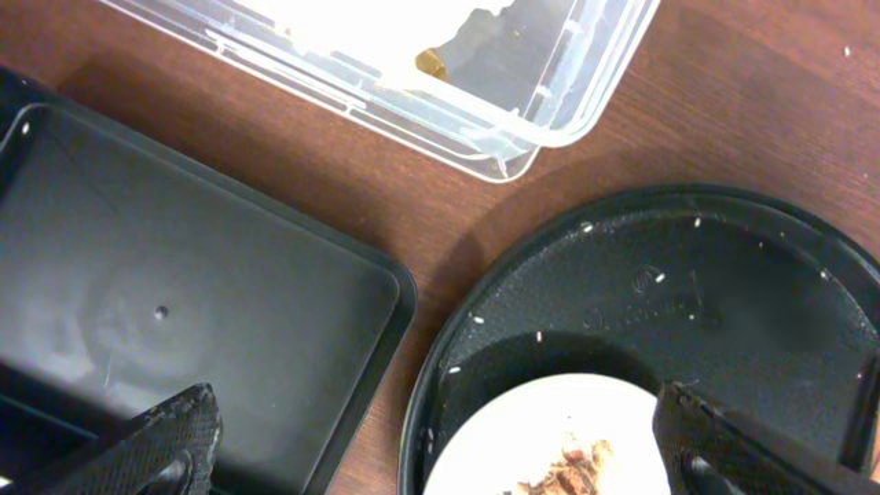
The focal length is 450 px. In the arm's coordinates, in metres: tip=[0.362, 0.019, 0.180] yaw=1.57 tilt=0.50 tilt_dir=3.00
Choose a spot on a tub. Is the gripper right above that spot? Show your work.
Tub: pixel (550, 83)
Going straight down, the gripper lands at: (415, 314)
Gap right in the picture ~ 0.086 m
Gap up in the picture ~ 0.150 m
Picture right, in the arm's axes = (cos(yaw), sin(yaw)) = (cos(1.57), sin(1.57)) = (0.001, 1.000)
Picture up, in the arm's axes = (-sin(yaw), cos(yaw)) = (-1.000, 0.001)
Move = gap right * picture right + gap up * picture up = 0.086 * (0.001, 1.000) + 0.150 * (-1.000, 0.001) = (-0.150, 0.086) m
Target = tip + move = (0.362, 0.019) + (-0.150, 0.086) = (0.212, 0.105) m
Distance to move = sqrt((-0.150)**2 + 0.086**2) = 0.173 m
Lined up (within 0.02 m)? 0.173 >= 0.02, so no
